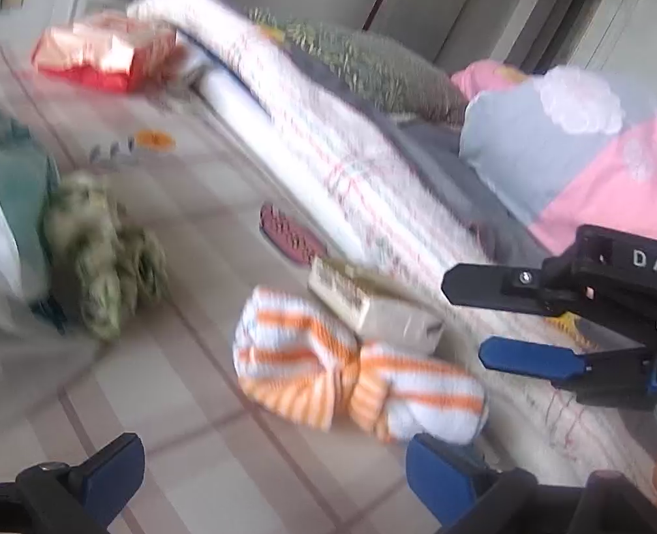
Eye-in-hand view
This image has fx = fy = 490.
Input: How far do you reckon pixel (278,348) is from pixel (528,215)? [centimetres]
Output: Around 41.7 cm, point to point.
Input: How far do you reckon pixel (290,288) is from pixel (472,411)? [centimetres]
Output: Around 14.3 cm, point to point.
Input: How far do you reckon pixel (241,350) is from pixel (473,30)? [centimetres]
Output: Around 364.9 cm, point to point.
